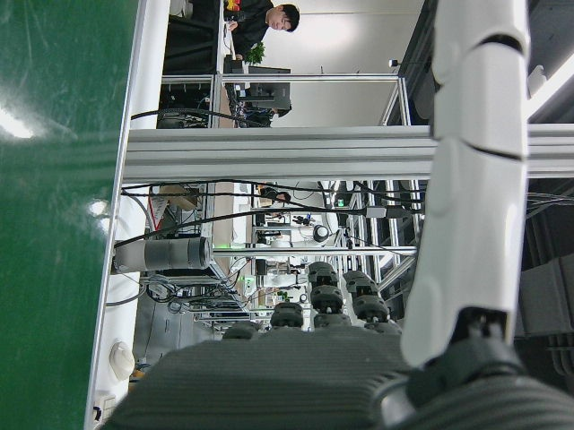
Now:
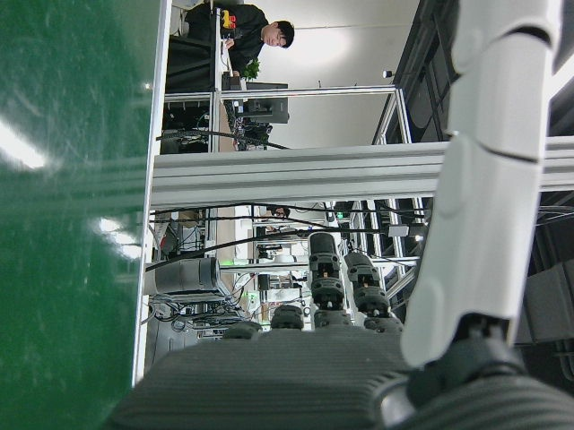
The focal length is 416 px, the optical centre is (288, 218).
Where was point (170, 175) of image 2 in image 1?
[155, 149]
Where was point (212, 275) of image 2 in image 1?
[201, 253]
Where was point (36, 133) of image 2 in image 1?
out of view
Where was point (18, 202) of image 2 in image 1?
out of view
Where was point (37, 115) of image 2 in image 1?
out of view
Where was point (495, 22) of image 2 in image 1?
moved
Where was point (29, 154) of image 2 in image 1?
out of view
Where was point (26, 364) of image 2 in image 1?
out of view
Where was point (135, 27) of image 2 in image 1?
out of view
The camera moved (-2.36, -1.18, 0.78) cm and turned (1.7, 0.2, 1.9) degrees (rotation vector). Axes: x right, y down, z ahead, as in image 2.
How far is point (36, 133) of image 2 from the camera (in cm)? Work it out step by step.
Match in image 1: out of view, so can't triangulate
Depth: about 18.3 cm
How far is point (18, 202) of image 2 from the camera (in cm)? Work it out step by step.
Match in image 1: out of view, so can't triangulate
Depth: about 16.8 cm
